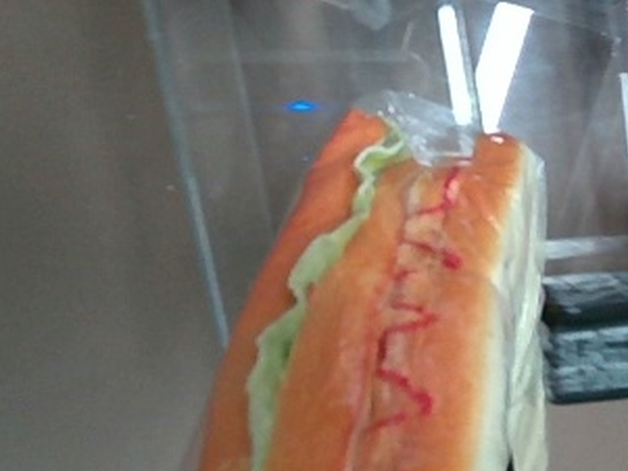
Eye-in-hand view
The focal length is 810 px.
What's the depth of the sandwich at [378, 359] in this frame?

Roughly 121 millimeters from the viewpoint.

Depth to the spot at pixel [457, 438], please.

Roughly 110 millimeters.

I'd like the distance from the camera to the spot at pixel [587, 78].

Depth: 344 millimeters.

